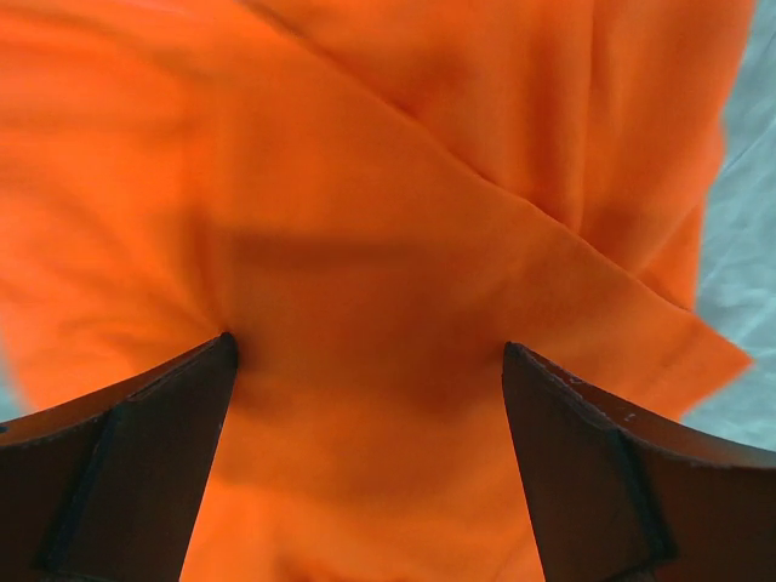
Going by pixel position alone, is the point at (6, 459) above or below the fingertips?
Below.
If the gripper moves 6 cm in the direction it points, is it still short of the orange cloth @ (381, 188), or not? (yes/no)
No.
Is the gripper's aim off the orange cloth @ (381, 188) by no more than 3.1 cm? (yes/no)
No.
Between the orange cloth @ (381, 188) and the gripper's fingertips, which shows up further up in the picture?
The orange cloth @ (381, 188).
